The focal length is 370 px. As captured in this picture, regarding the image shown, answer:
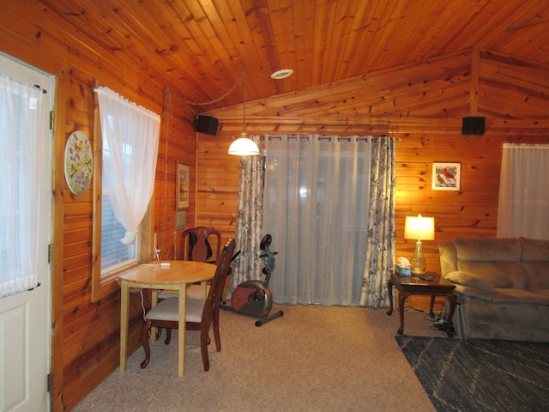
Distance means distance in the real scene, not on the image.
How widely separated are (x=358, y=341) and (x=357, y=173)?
214 cm

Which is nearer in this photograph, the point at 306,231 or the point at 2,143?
the point at 2,143

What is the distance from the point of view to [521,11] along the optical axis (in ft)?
11.7

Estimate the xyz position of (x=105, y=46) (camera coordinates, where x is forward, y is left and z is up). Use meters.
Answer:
(2.67, 1.23, 1.16)

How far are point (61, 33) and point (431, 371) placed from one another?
3678 millimetres

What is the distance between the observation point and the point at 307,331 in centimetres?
390

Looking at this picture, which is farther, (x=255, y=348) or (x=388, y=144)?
(x=388, y=144)

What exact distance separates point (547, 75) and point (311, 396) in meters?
4.88

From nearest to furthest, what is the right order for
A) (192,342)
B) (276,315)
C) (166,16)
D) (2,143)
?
(2,143), (166,16), (192,342), (276,315)

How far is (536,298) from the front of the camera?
3.73 m

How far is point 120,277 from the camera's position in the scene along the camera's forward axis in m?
2.87

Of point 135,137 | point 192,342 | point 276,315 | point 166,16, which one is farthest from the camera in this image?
point 276,315

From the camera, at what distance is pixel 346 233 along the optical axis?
4.86 meters

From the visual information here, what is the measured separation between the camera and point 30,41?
1967 mm

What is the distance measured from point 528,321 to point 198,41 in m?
4.11

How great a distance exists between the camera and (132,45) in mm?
2748

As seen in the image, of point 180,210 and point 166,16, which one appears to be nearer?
point 166,16

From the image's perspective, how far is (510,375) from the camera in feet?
10.0

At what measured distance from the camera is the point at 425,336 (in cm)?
387

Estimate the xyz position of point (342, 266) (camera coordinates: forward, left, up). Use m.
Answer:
(4.88, -0.90, -0.80)

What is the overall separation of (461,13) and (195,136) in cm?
331

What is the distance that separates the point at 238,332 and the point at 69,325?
1789mm

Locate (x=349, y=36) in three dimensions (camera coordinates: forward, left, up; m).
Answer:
(3.46, -0.71, 1.59)
